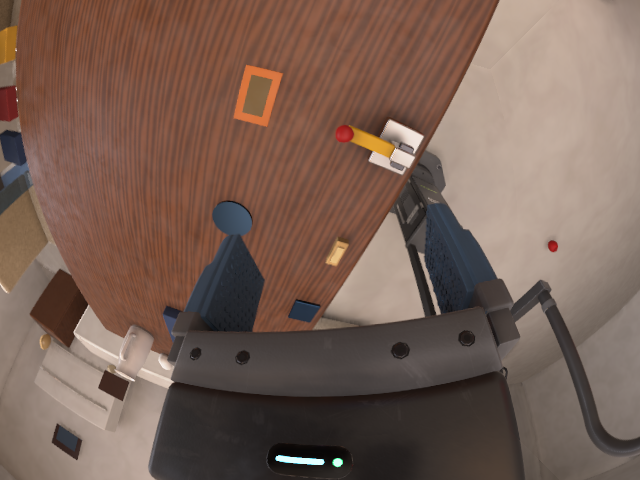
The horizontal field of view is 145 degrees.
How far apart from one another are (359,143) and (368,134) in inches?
0.62

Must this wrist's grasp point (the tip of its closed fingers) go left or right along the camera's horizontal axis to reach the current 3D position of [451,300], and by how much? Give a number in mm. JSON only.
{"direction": "right", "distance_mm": 43}

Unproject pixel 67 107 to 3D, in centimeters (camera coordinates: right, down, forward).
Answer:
(-49.9, -26.2, 26.5)

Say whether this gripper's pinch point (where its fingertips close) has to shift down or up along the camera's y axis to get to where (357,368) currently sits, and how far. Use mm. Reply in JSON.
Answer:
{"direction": "down", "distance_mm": 28}

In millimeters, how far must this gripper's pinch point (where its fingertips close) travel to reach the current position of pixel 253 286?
50

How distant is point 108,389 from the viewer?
1482mm

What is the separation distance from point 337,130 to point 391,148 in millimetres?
69

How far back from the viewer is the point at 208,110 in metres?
0.307

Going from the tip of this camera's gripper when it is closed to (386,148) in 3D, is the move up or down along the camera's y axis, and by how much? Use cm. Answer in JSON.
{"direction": "up", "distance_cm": 11.4}

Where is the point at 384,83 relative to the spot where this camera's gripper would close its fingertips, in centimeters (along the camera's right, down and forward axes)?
(7.6, -20.7, 14.6)

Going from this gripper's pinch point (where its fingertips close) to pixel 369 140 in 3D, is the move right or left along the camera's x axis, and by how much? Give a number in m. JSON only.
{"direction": "right", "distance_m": 0.051}

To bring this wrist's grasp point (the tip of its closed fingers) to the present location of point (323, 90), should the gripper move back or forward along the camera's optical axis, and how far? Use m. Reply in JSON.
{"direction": "forward", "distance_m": 0.158}

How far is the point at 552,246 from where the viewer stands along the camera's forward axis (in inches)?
52.41

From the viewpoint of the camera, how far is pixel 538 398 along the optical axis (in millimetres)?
3599

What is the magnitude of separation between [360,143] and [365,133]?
0.014 metres

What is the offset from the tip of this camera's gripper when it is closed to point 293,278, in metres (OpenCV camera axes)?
(-0.065, 0.078, 0.398)

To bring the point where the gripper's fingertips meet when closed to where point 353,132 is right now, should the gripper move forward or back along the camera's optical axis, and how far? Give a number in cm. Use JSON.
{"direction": "forward", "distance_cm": 13.8}

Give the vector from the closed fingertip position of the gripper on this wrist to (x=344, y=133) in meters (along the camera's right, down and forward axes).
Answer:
(0.019, -0.123, 0.133)

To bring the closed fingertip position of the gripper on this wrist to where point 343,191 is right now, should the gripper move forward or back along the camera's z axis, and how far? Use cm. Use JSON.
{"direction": "forward", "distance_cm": 25.8}

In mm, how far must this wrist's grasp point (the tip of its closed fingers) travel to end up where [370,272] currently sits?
1577
